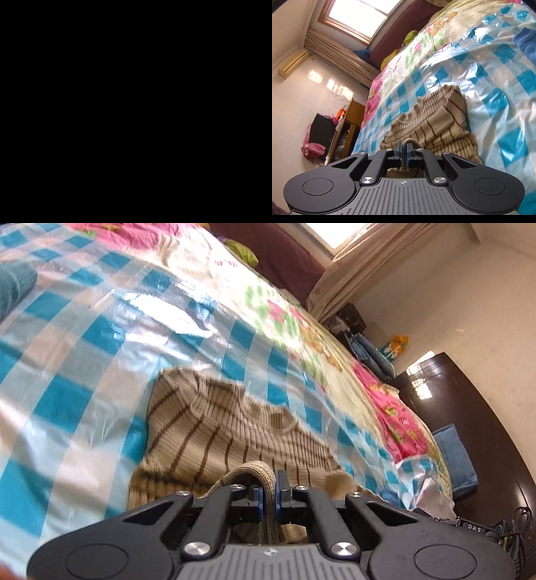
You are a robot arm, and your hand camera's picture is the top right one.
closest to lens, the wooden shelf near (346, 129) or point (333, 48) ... the wooden shelf near (346, 129)
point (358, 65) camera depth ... 2.23m
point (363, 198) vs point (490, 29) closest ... point (363, 198)
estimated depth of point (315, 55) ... 2.05m
